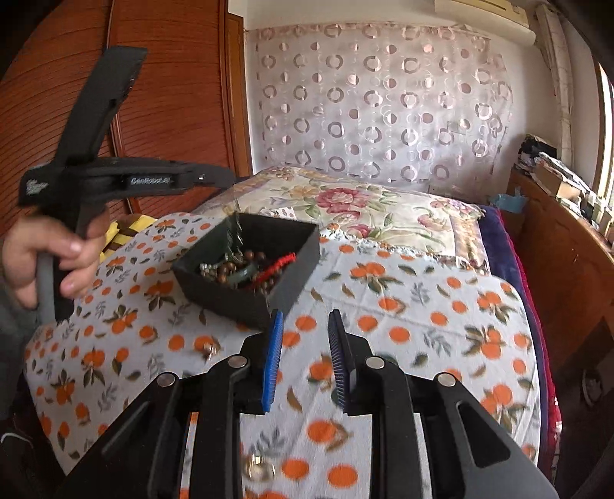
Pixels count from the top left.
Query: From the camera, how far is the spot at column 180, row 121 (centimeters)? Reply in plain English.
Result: The distance between the camera and the spot at column 180, row 121 comes out to 87 centimetres.
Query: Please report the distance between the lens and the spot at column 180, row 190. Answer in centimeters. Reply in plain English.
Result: The picture puts the spot at column 180, row 190 at a depth of 12 centimetres.
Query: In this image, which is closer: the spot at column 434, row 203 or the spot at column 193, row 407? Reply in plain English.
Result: Of the spot at column 434, row 203 and the spot at column 193, row 407, the one in front from the camera's view is the spot at column 193, row 407.
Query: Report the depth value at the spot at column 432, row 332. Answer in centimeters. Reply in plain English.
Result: The spot at column 432, row 332 has a depth from the camera of 21 centimetres.
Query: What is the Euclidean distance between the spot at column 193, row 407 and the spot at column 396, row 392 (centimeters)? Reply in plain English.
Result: The spot at column 193, row 407 and the spot at column 396, row 392 are 7 centimetres apart.
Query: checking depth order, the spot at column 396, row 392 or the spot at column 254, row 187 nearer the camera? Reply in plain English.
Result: Comparing the spot at column 396, row 392 and the spot at column 254, row 187, the smaller distance from the camera belongs to the spot at column 396, row 392.
